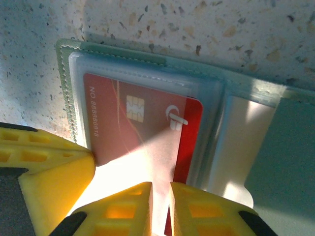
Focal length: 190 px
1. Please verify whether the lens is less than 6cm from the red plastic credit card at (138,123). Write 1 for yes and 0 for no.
0
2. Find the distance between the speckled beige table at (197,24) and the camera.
6.9cm
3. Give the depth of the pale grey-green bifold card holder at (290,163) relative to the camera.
6.5cm
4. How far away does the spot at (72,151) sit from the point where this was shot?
9.9cm
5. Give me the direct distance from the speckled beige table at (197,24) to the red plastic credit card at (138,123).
4.4cm
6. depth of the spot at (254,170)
7.2cm
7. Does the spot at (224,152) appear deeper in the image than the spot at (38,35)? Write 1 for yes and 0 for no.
0
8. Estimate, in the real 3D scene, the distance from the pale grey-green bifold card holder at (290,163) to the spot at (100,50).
8.9cm
